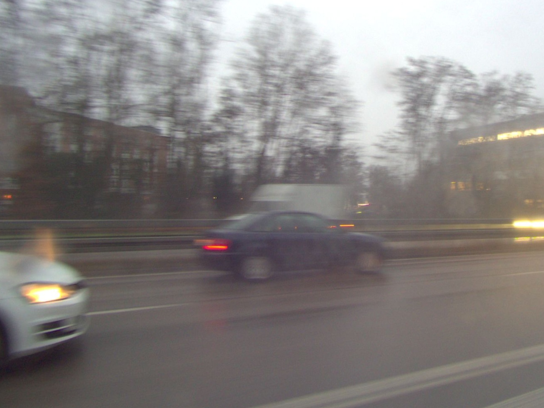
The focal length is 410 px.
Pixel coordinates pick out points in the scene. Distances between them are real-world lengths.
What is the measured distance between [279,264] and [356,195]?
1658 cm

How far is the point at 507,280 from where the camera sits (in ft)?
25.3

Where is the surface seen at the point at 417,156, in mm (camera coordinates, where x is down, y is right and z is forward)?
(-4824, 15514, 42497)

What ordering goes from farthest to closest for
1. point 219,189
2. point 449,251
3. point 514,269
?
1. point 219,189
2. point 449,251
3. point 514,269

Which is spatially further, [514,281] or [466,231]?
[466,231]

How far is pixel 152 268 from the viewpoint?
25.0 feet

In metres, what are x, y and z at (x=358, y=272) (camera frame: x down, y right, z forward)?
(1.47, 1.94, 9.10)

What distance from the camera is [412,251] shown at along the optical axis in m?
13.2

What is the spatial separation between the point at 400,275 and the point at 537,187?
42718 millimetres

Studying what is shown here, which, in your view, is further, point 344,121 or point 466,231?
point 344,121

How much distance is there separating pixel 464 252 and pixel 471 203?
46.3 m

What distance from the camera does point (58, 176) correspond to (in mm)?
31118

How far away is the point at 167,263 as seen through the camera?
7.53 m

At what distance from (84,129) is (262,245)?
28.6m

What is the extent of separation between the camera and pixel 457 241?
15.1 metres

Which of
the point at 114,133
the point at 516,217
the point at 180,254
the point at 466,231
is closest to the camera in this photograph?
the point at 180,254

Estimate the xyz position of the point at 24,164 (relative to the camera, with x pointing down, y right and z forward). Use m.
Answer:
(-2.24, -14.49, 25.99)

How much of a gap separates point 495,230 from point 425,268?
7.68m

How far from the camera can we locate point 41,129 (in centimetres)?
2621

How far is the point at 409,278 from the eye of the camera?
8260mm

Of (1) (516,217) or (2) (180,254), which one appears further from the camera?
(1) (516,217)

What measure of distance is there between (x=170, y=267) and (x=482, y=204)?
133ft

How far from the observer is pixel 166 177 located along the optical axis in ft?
126
